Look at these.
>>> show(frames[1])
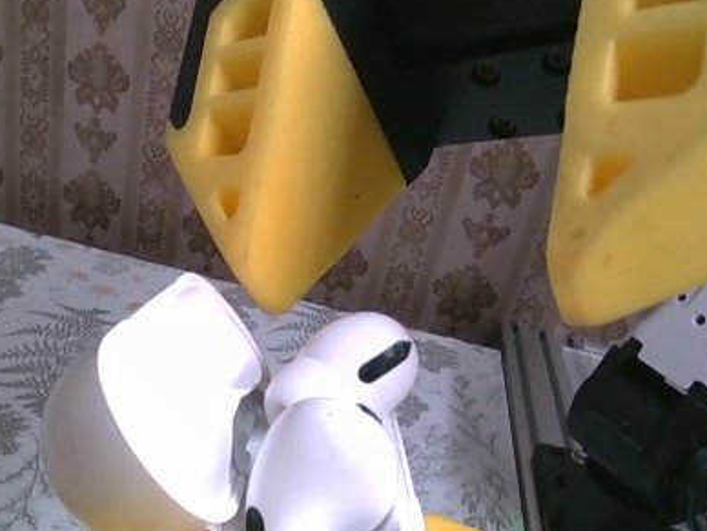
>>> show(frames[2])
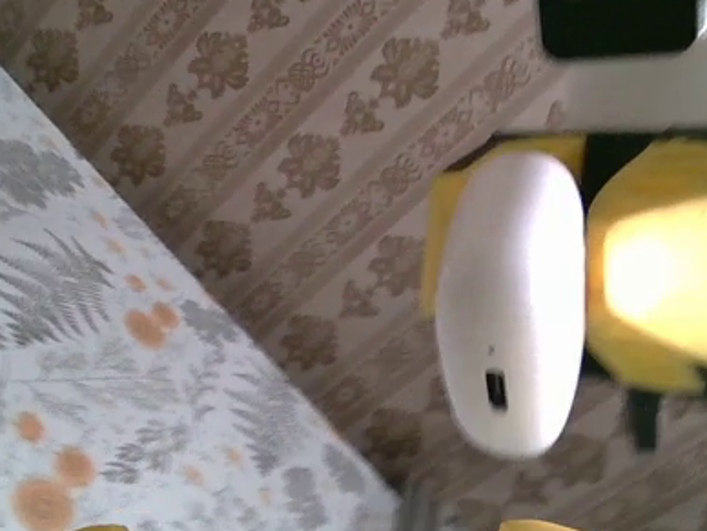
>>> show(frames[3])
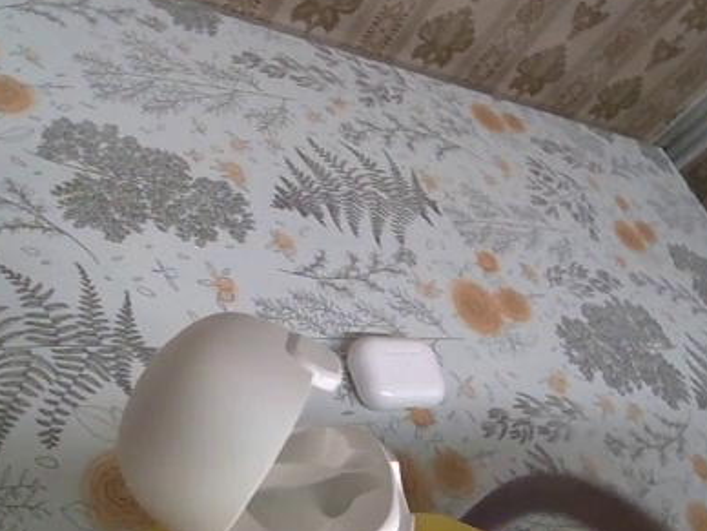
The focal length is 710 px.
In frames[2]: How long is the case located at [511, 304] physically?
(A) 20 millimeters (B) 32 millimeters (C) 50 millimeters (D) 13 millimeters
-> C
